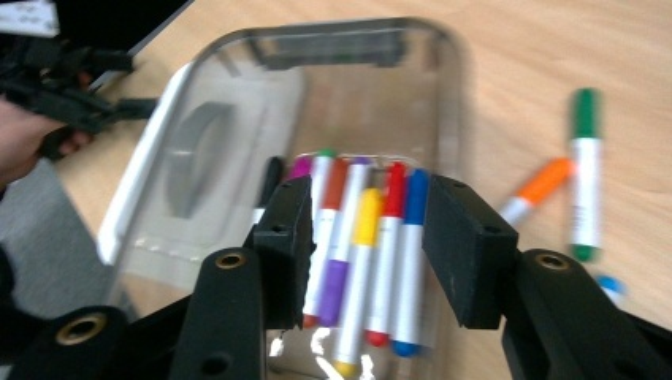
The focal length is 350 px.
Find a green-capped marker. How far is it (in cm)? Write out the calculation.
Pixel: (587, 144)
Edge pixels: (574, 174), (599, 174)
Apparent span = 599 − 574 = 25 px
True span ≈ 1.7 cm
Distance from the camera = focal length × true span ÷ apparent span = 350 × 1.7 ÷ 25 = 23.8 cm
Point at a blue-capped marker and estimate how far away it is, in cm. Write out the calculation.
Pixel: (406, 307)
Edge pixels: (404, 357), (414, 170)
Apparent span = √((414 − 404)² + (357 − 170)²) = 187 px
True span ≈ 13.3 cm
Distance from the camera = focal length × true span ÷ apparent span = 350 × 13.3 ÷ 187 = 24.9 cm
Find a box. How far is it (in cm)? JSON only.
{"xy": [327, 100], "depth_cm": 33.7}
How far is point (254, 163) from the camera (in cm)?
32.6
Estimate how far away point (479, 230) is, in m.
0.074
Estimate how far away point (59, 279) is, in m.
1.171
